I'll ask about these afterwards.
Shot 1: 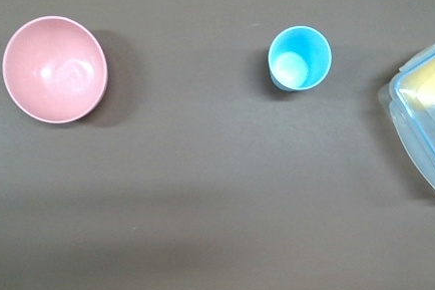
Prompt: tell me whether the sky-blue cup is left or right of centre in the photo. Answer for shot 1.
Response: Right.

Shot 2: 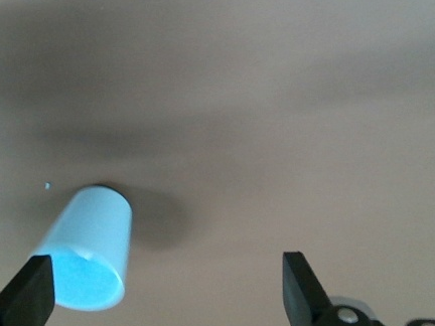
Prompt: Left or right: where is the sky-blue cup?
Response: Left.

